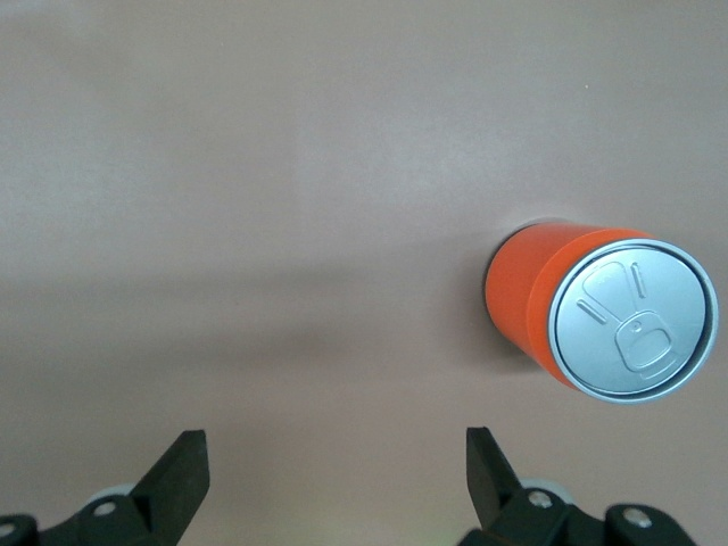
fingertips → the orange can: 37.1 centimetres
